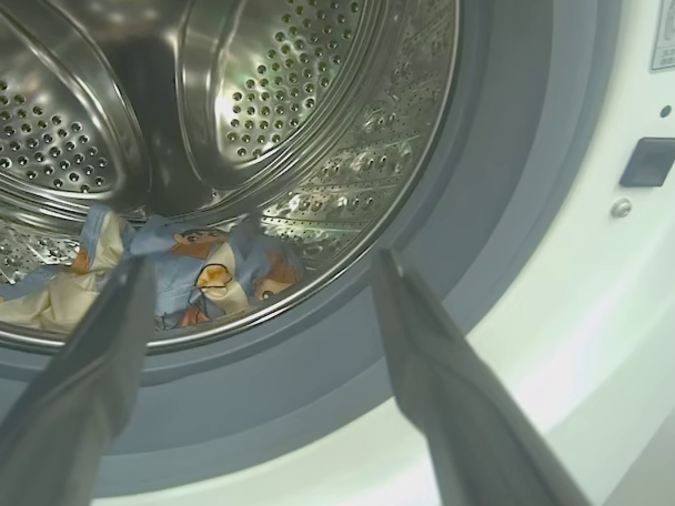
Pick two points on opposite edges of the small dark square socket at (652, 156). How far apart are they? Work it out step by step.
Real size ≈ 2.2 cm
Edges: (638, 187), (662, 137)
Size in the image = √((662 − 638)² + (187 − 137)²) = 55 px
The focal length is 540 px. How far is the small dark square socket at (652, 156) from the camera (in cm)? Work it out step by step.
Distance = focal length × real size / size in the image = 540 × 2.2 / 55 = 21.6 cm
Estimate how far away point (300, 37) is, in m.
0.532
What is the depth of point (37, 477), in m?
0.065
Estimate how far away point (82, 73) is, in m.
0.488
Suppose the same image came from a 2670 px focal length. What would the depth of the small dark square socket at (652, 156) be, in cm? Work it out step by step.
Distance = focal length × real size / size in the image = 2670 × 2.2 / 55 = 106.8 cm
